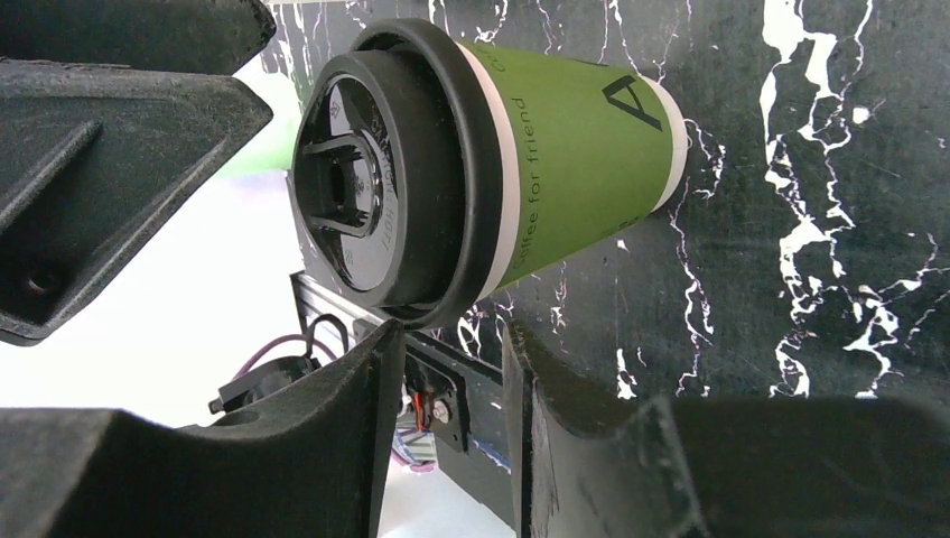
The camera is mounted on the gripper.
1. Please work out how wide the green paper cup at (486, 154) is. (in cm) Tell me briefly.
Maybe 8.2 cm.
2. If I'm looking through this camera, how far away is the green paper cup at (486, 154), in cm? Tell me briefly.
It's 11.7 cm away.
